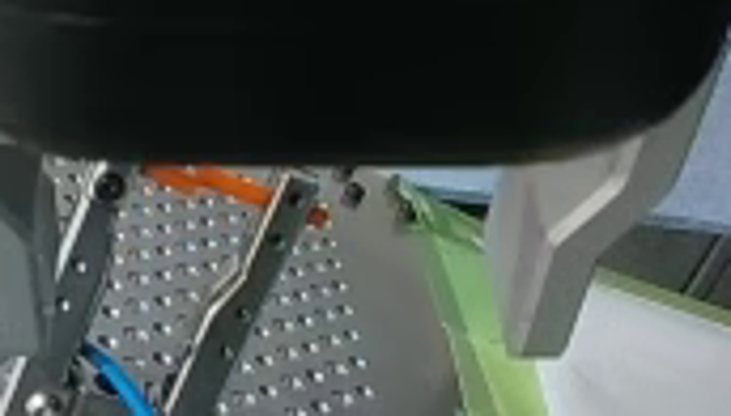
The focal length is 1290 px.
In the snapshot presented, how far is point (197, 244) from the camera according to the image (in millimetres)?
533

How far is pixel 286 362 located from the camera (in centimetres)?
47.6

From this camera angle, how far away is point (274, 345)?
1.585ft

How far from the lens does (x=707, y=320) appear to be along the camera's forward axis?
2.325 ft

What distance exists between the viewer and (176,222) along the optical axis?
1.774 ft

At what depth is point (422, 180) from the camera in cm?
70.6

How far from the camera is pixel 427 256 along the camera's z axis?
62.6 centimetres

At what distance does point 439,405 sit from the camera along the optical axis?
498 mm

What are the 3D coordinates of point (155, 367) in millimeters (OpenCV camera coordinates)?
(-71, 54, 435)

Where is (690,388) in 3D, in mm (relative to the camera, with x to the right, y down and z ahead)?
(148, 84, 619)

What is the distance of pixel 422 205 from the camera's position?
2.225ft
